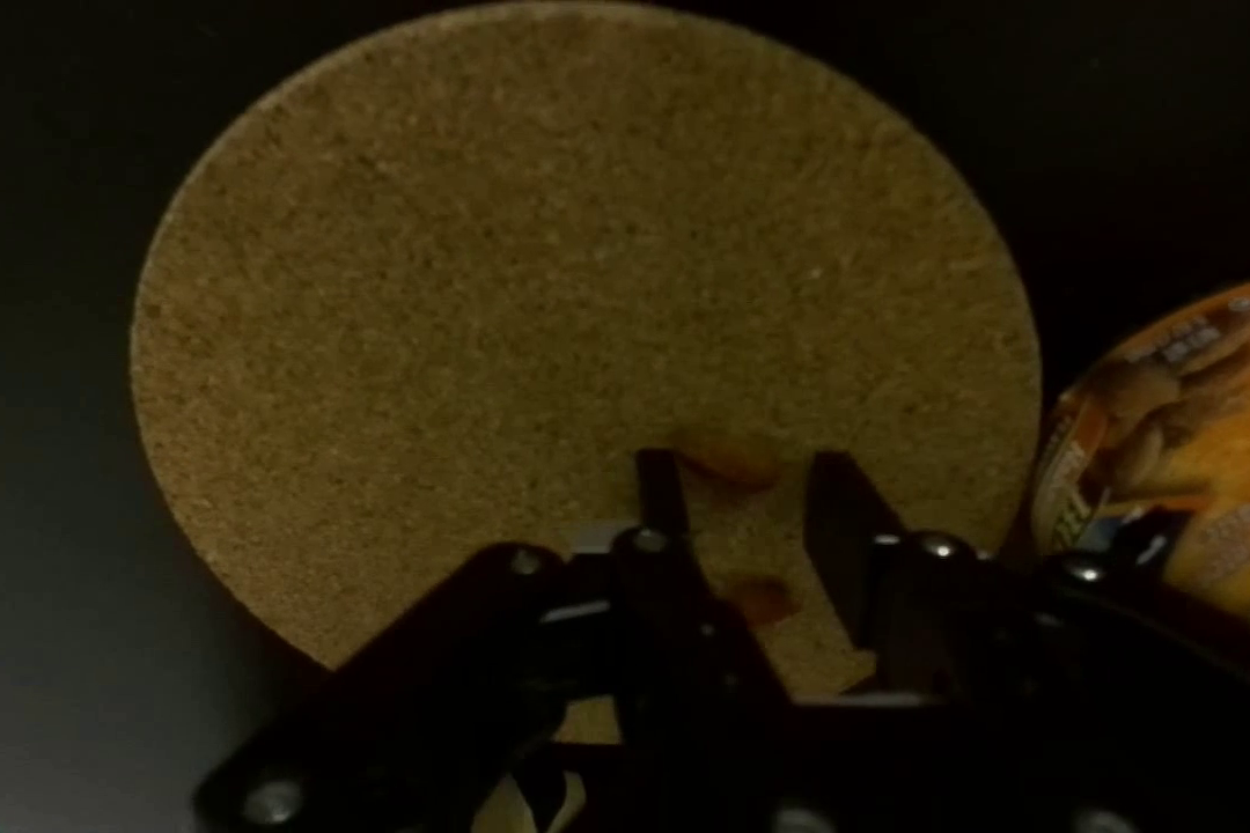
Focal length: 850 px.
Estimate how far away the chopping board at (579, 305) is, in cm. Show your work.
Real size: about 15.9 cm
Endpoints: (132, 385), (994, 231)
Apparent size = sqrt((994 - 132)^2 + (385 - 231)^2) = 876 px
Depth = focal length * real size / apparent size = 850 * 15.9 / 876 = 15.4 cm
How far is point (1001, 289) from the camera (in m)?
0.143
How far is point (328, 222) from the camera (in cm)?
14.4
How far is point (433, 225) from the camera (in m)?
0.143
